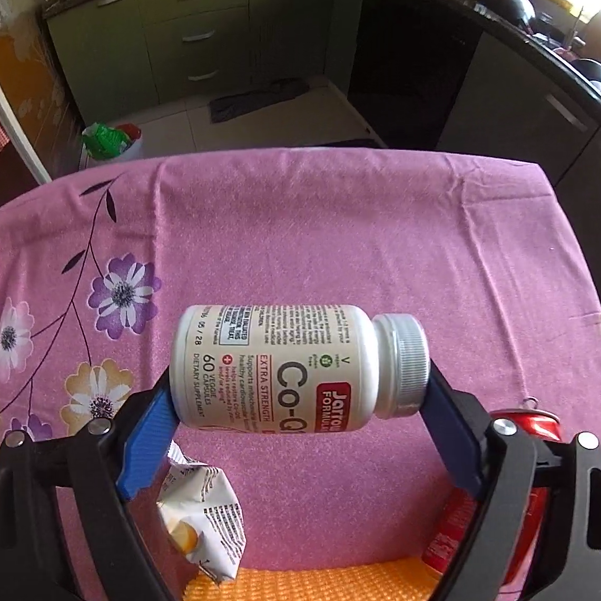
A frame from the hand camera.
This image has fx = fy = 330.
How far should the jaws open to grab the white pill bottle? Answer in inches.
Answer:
1.7
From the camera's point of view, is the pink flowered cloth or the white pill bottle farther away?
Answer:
pink flowered cloth
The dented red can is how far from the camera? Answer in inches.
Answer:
5.2
